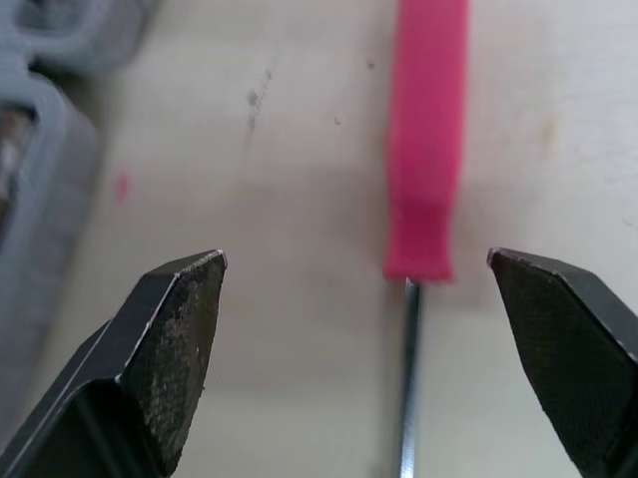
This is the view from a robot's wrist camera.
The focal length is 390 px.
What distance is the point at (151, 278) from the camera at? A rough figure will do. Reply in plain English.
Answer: Roughly 70 millimetres.
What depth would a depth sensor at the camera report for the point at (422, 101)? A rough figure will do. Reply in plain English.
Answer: Roughly 116 millimetres from the viewpoint.
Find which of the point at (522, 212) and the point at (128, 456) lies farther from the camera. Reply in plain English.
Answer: The point at (522, 212) lies farther out.
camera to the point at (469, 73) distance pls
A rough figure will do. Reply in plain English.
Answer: About 116 millimetres.
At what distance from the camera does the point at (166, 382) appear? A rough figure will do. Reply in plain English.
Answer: 66 millimetres.
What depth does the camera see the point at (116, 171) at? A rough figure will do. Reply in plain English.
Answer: About 118 millimetres from the camera.
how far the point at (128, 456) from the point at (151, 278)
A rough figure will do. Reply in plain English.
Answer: About 28 millimetres.
